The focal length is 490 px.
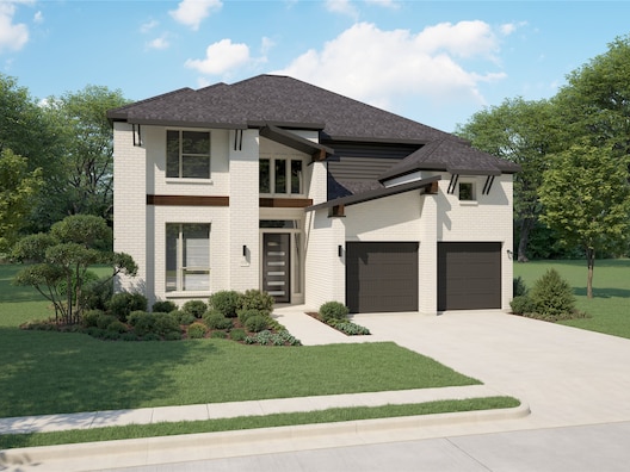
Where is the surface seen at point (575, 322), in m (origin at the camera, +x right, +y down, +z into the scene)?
(8.46, 2.81, 16.33)

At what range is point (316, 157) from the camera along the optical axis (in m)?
18.4

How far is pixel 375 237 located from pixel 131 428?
1233 cm

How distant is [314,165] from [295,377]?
10929 millimetres

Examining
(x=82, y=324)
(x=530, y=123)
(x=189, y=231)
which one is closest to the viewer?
(x=82, y=324)

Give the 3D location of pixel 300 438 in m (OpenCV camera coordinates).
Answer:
(-0.20, 2.64, 6.43)

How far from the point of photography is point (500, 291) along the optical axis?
19.0 meters

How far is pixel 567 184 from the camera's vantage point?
22.4 meters

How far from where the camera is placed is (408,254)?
711 inches

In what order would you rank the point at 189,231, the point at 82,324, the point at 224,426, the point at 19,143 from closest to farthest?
the point at 224,426, the point at 82,324, the point at 189,231, the point at 19,143

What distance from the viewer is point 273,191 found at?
19.1 metres

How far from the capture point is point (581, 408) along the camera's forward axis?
308 inches

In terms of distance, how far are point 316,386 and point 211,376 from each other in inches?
79.9

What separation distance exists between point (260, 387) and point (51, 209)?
49983 mm

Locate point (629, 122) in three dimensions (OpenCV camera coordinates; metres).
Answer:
(25.94, -9.42, 41.66)

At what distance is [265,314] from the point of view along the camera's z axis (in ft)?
51.0

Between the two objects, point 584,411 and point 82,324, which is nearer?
point 584,411

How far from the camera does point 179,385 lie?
8394 mm

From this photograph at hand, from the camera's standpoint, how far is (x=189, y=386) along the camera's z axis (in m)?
8.32

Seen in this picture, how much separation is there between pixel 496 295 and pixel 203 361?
12772 mm

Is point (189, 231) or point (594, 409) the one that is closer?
point (594, 409)

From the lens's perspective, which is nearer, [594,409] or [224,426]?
[224,426]

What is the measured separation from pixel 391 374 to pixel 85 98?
5300 centimetres
